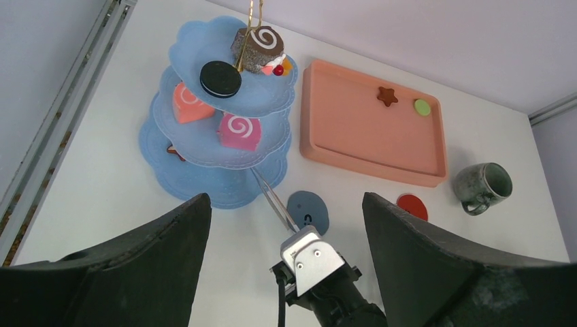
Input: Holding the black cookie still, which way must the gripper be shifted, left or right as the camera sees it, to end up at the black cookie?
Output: left
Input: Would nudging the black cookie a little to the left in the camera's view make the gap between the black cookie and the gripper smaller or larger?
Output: larger
